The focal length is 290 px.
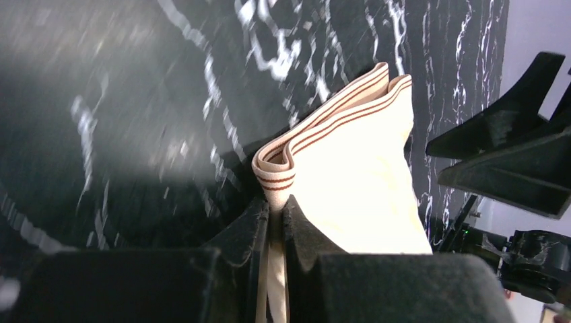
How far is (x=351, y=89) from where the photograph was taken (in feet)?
0.598

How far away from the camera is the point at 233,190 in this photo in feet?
0.455

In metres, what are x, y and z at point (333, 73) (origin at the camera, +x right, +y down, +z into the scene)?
(0.032, -0.055, 0.176)

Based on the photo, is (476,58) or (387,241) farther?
(476,58)

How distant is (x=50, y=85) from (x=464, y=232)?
0.531m

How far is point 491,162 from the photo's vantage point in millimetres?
215

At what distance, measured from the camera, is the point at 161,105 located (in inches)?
4.26

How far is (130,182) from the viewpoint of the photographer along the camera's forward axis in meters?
0.105

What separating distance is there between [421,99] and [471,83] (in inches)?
6.66

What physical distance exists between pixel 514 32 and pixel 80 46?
0.663 m

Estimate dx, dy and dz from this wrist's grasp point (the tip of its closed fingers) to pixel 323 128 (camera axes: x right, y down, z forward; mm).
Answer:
(27, -38, 17)

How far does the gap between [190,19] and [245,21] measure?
0.027 meters

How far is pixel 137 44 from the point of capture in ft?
0.325

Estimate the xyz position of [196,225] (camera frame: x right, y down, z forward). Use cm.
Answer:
(-3.7, 2.7, 12.8)

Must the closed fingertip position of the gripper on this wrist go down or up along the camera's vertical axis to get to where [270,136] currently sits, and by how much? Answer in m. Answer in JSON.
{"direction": "up", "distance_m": 0.032}

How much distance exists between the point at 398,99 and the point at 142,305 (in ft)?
0.689

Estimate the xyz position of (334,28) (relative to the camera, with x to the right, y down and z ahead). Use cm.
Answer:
(3.2, -8.0, 17.0)

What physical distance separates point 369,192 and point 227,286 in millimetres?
176

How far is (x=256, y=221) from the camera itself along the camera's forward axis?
102 millimetres

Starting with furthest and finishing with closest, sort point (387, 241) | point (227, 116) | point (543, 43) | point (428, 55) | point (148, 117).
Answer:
point (543, 43), point (428, 55), point (387, 241), point (227, 116), point (148, 117)

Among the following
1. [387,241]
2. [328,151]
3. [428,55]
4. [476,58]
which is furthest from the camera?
[476,58]

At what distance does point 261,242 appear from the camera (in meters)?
0.087

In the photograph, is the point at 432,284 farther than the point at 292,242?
No

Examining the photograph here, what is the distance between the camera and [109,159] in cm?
9.9

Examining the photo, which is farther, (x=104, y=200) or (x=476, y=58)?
(x=476, y=58)

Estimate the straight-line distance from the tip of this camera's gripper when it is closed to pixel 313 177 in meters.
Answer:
0.029

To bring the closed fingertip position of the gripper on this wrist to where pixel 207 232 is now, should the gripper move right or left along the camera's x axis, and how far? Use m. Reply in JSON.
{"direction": "left", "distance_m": 0.031}
